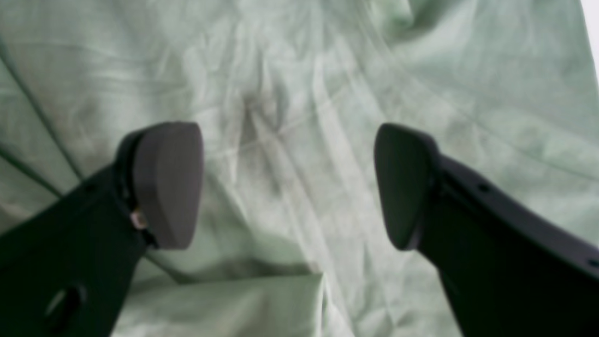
Query: Compute the depth of the point at x=528, y=4 in camera coordinates. Use cm.
Result: 19.1 centimeters
Query: How far off is the point at x=144, y=290 from whoever took this picture, in cm?
Result: 17.9 centimeters
Query: Find the depth of the point at x=531, y=99. Use cm.
Result: 18.9 centimeters
Query: Looking at this photo, what's the depth of the point at x=26, y=202, in cm?
Result: 17.6 centimeters
Query: What distance is the point at x=123, y=34 from the camera at, in cm?
Result: 18.7 centimeters
Query: Between the point at x=123, y=34 and the point at x=210, y=247, how far is it, in cm?
Result: 14.8 centimeters
Query: Distance, the point at x=257, y=119 to the point at x=531, y=99, in cm?
Result: 17.0 centimeters
